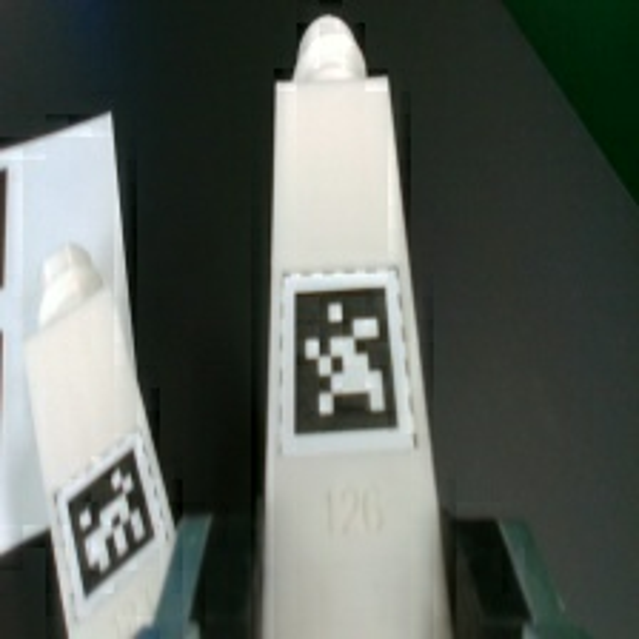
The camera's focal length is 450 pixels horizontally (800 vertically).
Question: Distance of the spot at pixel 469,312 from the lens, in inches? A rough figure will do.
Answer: Roughly 8 in.

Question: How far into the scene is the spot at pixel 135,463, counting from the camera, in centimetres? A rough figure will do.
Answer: Roughly 14 cm.

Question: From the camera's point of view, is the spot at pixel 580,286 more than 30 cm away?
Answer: No.

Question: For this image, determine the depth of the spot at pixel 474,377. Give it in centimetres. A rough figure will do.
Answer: Roughly 19 cm.

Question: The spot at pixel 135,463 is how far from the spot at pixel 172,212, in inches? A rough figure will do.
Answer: Roughly 4 in.

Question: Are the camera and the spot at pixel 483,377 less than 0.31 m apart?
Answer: Yes.

